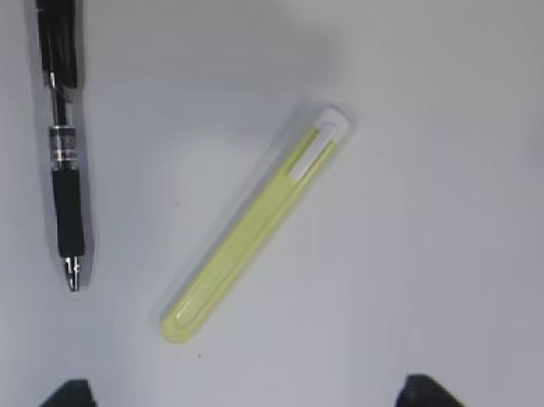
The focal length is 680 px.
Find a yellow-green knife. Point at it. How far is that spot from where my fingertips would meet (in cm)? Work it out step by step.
Where the fingertips would meet: pixel (243, 397), depth ≈ 12.1 cm
Yellow-green knife: pixel (255, 223), depth ≈ 30.8 cm
Forward = object depth − fingertip depth = 30.8 − 12.1 = 18.7 cm
Right of the fingertips ≈ 0.4 cm
Down from the fingertips ≈ -3.9 cm
Straight-line distance = √(forward² + right² + down²) = √(18.7² + 0.4² + (-3.9)²) = 19.1 cm
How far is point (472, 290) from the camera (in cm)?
32.4
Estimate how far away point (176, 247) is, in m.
0.315
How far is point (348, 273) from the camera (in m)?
0.320
